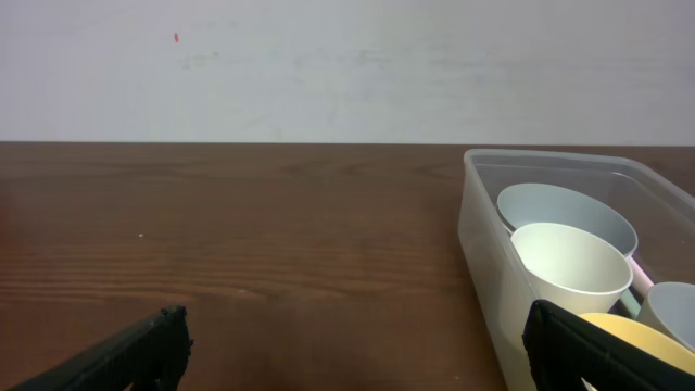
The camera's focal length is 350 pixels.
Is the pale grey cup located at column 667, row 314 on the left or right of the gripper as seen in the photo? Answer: right
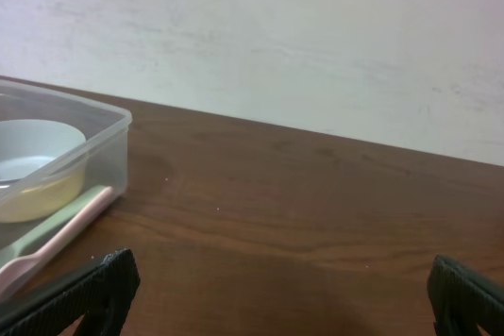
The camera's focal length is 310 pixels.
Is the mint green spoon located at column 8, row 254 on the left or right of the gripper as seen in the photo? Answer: left
